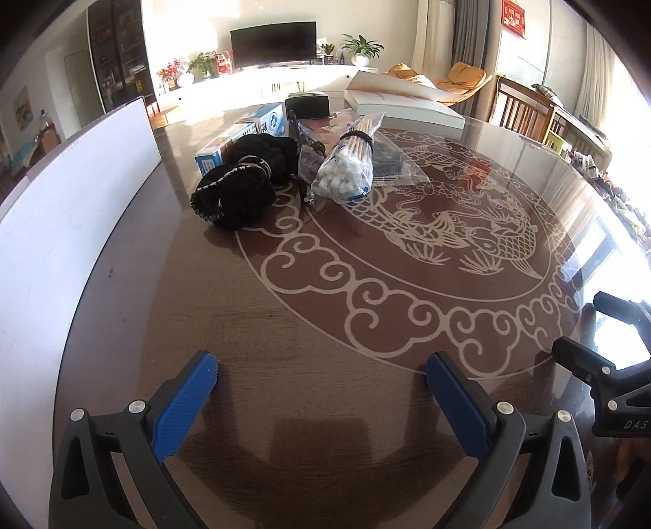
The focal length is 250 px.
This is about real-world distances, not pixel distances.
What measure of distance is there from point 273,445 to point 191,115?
10.026ft

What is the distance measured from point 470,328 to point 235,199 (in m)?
0.162

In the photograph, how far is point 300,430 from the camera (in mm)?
94

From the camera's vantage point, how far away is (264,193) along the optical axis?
156mm

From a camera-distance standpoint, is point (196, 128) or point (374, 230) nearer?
point (374, 230)

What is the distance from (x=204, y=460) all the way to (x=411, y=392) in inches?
3.96

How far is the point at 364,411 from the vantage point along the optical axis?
0.323 ft

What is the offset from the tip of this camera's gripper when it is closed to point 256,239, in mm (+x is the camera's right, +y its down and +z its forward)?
(-41, -63, 30)

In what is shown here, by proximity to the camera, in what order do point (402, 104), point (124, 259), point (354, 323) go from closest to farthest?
point (354, 323) < point (124, 259) < point (402, 104)

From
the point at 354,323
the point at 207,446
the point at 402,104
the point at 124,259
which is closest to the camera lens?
the point at 207,446

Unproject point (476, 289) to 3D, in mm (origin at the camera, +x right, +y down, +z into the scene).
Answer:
(99, 5, 135)

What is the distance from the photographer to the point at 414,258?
0.150 m

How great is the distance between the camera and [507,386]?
9.8 cm

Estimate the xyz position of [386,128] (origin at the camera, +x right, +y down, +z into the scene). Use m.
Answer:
(0.093, -0.213, 0.293)

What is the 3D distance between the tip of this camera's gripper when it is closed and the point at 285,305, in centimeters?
2.8

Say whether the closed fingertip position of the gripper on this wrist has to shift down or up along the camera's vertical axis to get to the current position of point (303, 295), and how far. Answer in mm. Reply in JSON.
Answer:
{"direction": "up", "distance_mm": 27}

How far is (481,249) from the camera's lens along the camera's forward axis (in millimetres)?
156

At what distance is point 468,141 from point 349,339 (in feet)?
1.232

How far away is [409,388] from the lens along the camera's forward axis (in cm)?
10.4

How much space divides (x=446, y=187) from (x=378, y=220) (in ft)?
0.315

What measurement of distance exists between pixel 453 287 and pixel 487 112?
2615 mm

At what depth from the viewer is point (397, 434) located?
91 millimetres

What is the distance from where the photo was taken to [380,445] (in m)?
0.089

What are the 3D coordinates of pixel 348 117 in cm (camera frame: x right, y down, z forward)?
(3.9, -22.1, 28.4)

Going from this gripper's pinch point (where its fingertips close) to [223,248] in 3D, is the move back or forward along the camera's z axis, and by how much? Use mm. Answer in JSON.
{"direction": "forward", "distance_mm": 25}

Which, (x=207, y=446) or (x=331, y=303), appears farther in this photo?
(x=331, y=303)

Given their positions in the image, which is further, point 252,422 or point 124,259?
point 124,259
